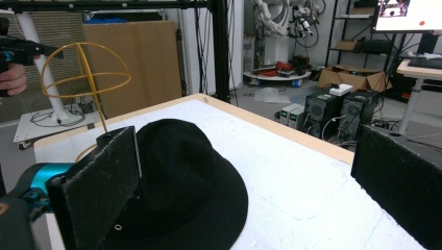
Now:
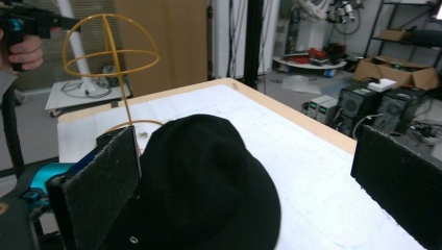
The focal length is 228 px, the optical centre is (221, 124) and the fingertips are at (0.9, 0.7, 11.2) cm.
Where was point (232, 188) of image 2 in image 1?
[201, 178]
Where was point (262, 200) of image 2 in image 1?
[230, 190]
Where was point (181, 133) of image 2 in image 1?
[153, 134]
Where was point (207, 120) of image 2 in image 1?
[175, 123]
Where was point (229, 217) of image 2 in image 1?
[201, 203]
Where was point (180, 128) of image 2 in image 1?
[152, 130]
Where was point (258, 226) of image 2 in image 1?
[227, 211]
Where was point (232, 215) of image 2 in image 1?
[204, 202]
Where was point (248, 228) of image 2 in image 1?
[219, 213]
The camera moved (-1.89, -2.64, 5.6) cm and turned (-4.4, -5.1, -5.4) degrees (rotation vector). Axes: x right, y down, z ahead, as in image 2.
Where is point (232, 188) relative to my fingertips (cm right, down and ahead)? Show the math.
Same point in image 1: (201, 178)
Lens distortion: small
Corrected for the turn = (201, 178) rotated by (4.4, 5.1, 5.4) degrees = (217, 158)
Shift in y = 158 - 188 = -30 px
Pixels from centre = 158 - 124 = 34 px
Depth = (focal length * move down - pixels from centre * move ahead) / shift = (228 * (-2.64) - 34 * 5.6) / (-30) = (-601.92 - 190.4) / (-30) = -792.32 / (-30) = 26.4 cm
Right of the camera = (x - centre x) * depth / focal length = (232 - 221) * 26.4 / 228 = 1.3 cm
Down from the camera = (y - centre y) * depth / focal length = (188 - 124) * 26.4 / 228 = 7.4 cm
From the fingertips = (right, down, depth) - fingertips = (1.3, 7.4, 26.4) - (0.9, 0.7, 11.2) = (0.4, 6.7, 15.2) cm
Is that point where the fingertips would close? no
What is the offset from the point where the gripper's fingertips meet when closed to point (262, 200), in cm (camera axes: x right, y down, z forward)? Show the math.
Same point in image 1: (230, 190)
Lens distortion: small
Corrected for the turn = (230, 190) rotated by (4.4, 5.1, 5.4) degrees = (245, 173)
Shift in y = 173 - 200 = -27 px
Pixels from centre = 173 - 124 = 49 px
Depth = (focal length * move down - pixels from centre * move ahead) / shift = (228 * (-2.64) - 49 * 5.6) / (-27) = (-601.92 - 274.4) / (-27) = -876.32 / (-27) = 32.5 cm
Right of the camera = (x - centre x) * depth / focal length = (262 - 221) * 32.5 / 228 = 5.8 cm
Down from the camera = (y - centre y) * depth / focal length = (200 - 124) * 32.5 / 228 = 10.8 cm
From the fingertips = (right, down, depth) - fingertips = (5.8, 10.8, 32.5) - (0.9, 0.7, 11.2) = (4.9, 10.1, 21.3) cm
Is that point where the fingertips would close? no
